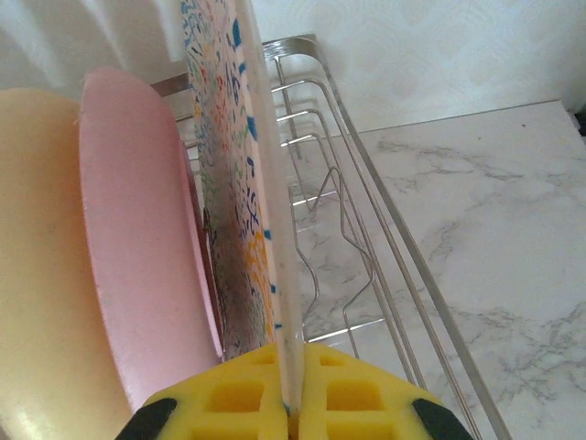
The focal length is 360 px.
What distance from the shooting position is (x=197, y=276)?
5.62 inches

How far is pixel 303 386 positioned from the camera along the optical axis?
68 mm

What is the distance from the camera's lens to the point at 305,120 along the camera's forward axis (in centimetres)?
32.4

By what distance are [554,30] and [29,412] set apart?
376 millimetres

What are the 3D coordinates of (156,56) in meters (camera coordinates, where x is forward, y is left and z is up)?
(0.258, 0.099, 0.120)

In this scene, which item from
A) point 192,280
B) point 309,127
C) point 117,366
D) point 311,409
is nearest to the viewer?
point 311,409

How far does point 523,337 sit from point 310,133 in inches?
9.27

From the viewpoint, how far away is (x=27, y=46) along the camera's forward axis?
0.241 metres

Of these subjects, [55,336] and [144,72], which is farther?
[144,72]

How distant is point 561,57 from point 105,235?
1.162 feet

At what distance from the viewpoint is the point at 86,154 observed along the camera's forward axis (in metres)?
0.114

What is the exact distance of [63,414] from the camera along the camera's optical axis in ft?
0.399

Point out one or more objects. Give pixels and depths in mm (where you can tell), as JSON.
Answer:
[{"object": "floral plate", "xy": [240, 183]}, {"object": "rack", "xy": [366, 229], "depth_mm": 307}]

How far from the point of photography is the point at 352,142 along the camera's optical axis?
345mm

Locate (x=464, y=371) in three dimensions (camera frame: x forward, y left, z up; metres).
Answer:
(0.251, -0.121, -0.105)

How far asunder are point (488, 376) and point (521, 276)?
80mm

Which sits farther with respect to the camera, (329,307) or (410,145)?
(410,145)

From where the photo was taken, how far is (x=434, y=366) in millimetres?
256
